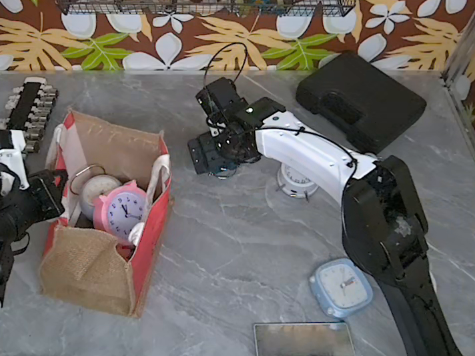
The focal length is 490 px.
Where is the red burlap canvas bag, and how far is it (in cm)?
(81, 263), 76.0 cm
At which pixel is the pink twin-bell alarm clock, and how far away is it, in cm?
(115, 212), 85.0 cm
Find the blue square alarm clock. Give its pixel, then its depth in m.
(339, 285), 0.858 m
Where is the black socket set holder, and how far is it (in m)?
(28, 110), 1.136 m
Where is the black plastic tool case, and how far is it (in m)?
(383, 101), 1.117 m
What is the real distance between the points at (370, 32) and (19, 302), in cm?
95.5
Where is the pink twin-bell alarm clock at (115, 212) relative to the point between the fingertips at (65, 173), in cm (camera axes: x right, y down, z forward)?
7.1, 7.4, 5.6
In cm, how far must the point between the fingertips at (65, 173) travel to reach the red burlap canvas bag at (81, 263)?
14.5
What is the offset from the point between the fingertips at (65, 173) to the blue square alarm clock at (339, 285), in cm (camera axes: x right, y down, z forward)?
46.3, 20.5, 6.4
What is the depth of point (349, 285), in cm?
86.3
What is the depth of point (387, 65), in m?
1.25
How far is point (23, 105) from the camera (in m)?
1.14
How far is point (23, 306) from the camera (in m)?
0.87
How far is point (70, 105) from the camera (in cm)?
116.6
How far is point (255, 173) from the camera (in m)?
1.03
